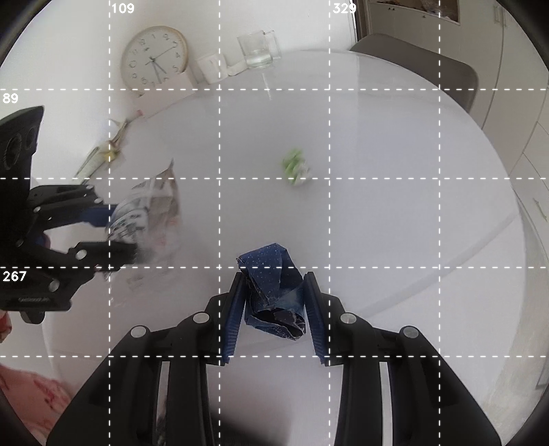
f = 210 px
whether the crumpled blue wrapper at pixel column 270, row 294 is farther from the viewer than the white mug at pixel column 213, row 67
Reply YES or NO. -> NO.
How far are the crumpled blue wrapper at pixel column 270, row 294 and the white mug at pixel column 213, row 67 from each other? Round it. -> Straight line: 0.67 meters.
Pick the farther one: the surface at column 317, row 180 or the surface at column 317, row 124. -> The surface at column 317, row 124 is deeper.
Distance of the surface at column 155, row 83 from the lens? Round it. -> Roughly 0.50 meters from the viewpoint.
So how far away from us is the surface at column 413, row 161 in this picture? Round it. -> Somewhere near 0.23 meters.
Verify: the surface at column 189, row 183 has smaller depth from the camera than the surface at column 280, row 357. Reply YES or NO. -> NO.
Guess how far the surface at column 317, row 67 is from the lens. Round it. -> About 0.44 meters.
